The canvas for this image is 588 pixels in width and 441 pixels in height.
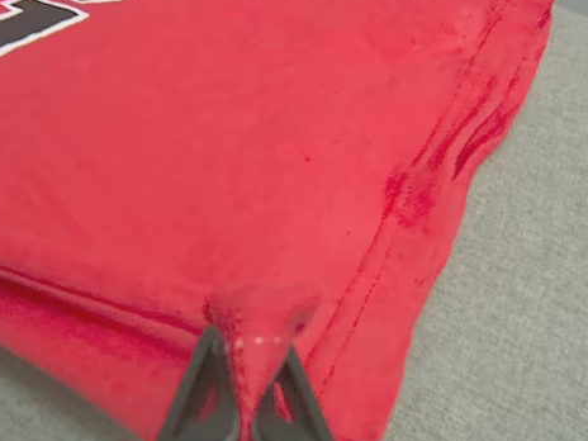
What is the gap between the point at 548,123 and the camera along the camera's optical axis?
260 millimetres

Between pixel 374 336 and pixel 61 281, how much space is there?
0.085m

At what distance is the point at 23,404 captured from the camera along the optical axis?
6.01 inches

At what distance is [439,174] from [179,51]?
3.92 inches

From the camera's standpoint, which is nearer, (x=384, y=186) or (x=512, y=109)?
(x=384, y=186)

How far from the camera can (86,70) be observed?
0.688ft

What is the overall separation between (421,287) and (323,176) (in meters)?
0.045

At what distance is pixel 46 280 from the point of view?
154mm

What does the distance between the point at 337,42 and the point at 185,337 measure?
0.141 metres

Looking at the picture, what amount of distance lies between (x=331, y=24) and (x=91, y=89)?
98 mm

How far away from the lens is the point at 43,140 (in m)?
0.187

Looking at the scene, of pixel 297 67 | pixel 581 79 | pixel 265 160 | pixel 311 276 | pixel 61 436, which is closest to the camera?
pixel 61 436

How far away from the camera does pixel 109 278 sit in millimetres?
158

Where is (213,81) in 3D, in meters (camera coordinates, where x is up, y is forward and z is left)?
(0.048, 0.219, 0.028)

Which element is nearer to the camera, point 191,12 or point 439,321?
point 439,321

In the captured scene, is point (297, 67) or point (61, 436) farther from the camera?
point (297, 67)

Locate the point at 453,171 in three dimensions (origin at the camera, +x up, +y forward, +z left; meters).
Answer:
(0.016, 0.216, -0.052)

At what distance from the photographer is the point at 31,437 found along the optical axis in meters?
0.148

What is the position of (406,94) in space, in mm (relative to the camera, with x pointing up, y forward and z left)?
(44, 233, -39)

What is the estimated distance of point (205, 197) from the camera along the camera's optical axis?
0.186 meters

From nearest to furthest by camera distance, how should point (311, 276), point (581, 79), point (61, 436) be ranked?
point (61, 436)
point (311, 276)
point (581, 79)

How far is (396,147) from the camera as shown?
0.707ft
